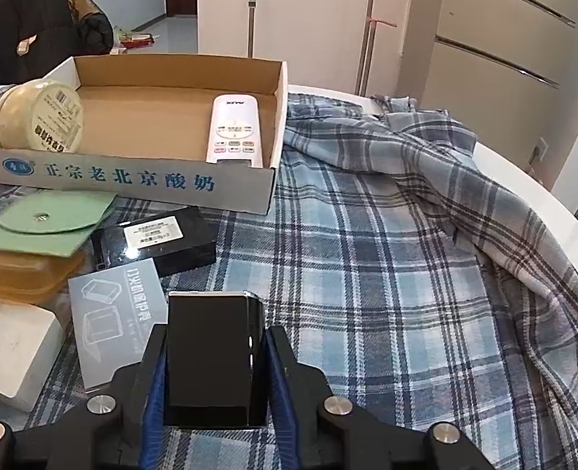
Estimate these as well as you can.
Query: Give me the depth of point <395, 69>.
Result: I'd estimate 1.524 m.
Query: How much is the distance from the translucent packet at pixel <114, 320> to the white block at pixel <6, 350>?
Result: Best guess: 0.056 m.
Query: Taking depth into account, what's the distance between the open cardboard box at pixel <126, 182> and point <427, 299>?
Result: Around 0.209 m.
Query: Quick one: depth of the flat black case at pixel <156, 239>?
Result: The flat black case at pixel <156, 239> sits about 0.194 m away.
